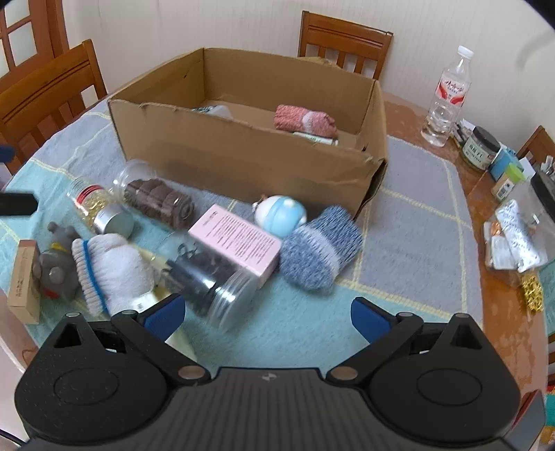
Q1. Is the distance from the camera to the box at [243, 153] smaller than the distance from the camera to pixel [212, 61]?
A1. Yes.

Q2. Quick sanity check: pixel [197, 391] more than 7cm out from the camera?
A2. No.

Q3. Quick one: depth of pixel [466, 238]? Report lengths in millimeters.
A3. 275

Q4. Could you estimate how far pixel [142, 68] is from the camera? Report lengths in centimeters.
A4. 117.5

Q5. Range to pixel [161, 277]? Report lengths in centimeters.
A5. 19.2

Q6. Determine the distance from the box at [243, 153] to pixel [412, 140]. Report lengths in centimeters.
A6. 36.5

